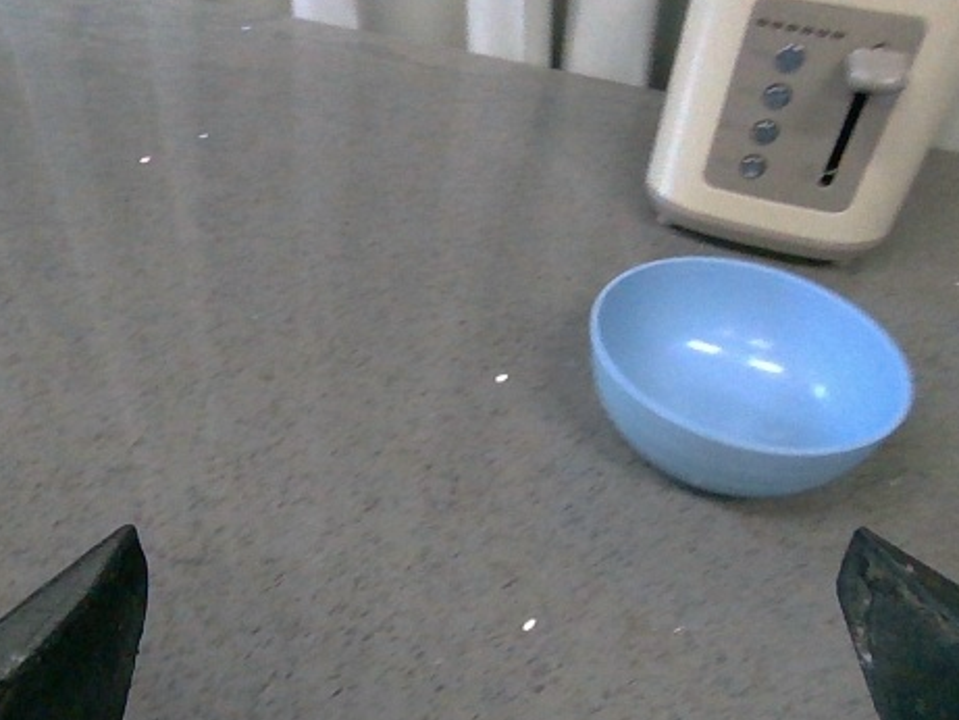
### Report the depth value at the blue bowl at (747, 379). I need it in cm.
Close to 41cm.

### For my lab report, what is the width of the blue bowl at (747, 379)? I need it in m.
Roughly 0.13m.

